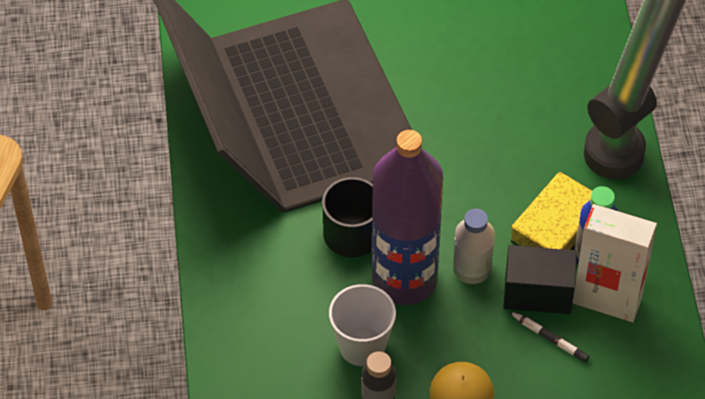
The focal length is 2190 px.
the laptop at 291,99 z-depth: 3.07 metres
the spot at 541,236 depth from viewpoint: 2.91 metres
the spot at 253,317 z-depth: 2.88 metres
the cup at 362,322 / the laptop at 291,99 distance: 0.38 metres
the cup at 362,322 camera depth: 2.86 metres
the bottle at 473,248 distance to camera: 2.84 metres
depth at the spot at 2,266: 3.91 metres
